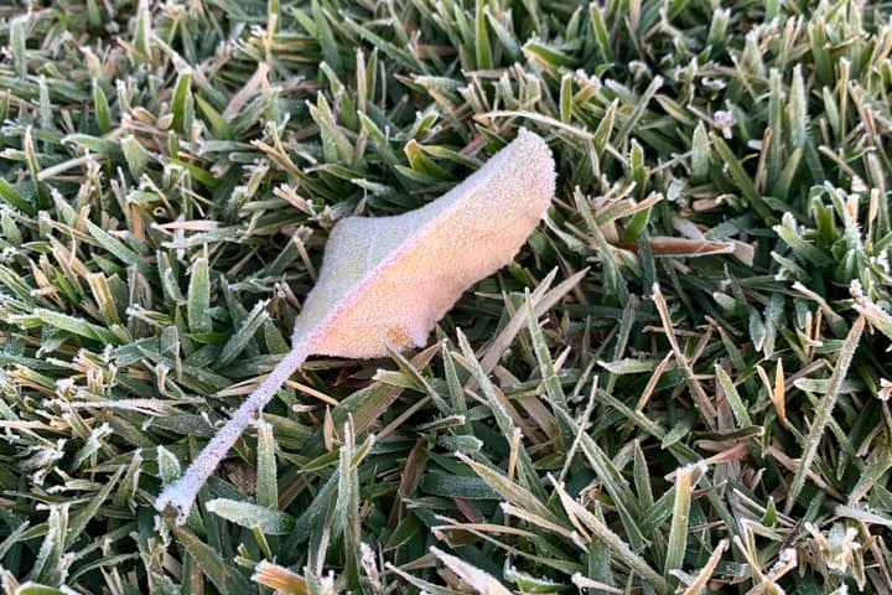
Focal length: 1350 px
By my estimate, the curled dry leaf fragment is twenty-two centimetres from the camera.
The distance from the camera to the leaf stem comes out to twenty-one centimetres.
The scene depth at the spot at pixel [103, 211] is twenty-four centimetres.
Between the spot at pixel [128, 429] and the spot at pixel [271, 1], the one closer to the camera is the spot at pixel [128, 429].
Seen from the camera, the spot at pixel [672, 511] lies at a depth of twenty centimetres.
